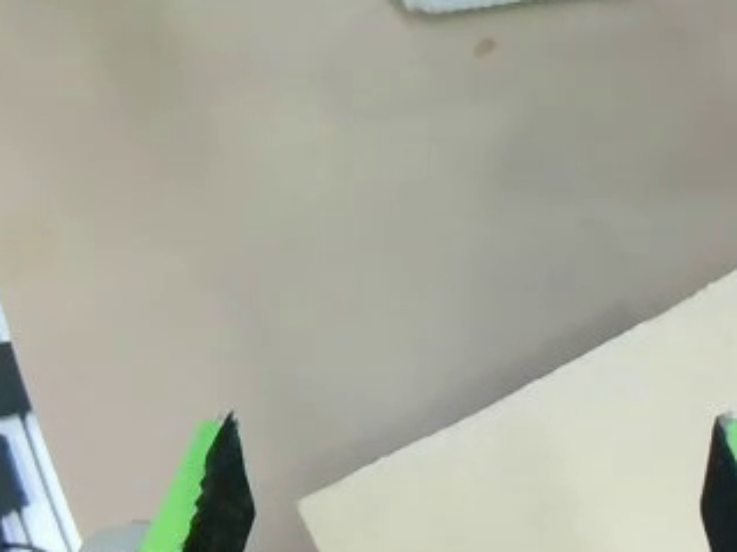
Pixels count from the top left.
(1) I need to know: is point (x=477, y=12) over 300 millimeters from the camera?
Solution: Yes
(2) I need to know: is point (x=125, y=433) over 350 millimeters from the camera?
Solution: Yes
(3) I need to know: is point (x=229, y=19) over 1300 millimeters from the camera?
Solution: No
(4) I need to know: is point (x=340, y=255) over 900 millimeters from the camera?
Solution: No
